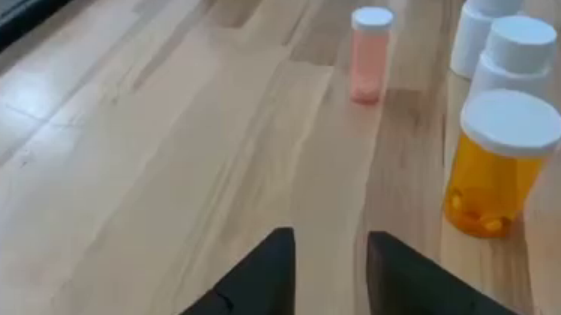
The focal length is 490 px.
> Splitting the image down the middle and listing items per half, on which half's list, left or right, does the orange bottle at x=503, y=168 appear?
Right.
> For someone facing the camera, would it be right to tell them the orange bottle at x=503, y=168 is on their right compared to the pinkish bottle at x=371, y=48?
No.
